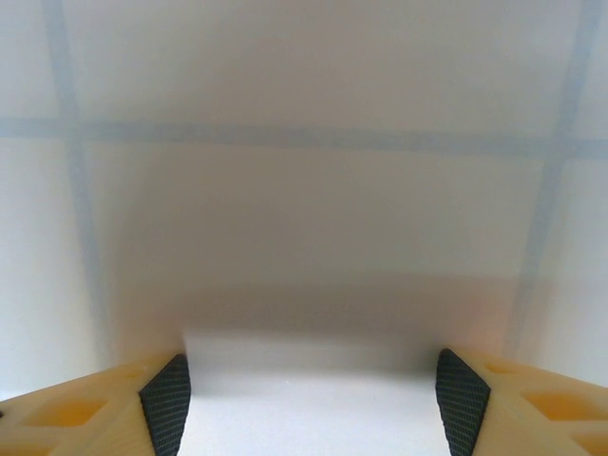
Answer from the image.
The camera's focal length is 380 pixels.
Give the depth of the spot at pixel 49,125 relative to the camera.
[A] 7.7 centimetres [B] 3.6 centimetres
[A]
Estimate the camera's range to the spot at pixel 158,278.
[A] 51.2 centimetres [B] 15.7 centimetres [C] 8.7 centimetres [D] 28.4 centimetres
[C]
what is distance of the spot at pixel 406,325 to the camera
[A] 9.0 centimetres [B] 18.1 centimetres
[A]
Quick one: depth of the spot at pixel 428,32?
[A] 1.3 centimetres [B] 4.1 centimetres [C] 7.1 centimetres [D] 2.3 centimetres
[C]
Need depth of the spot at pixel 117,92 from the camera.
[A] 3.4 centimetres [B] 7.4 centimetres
[B]
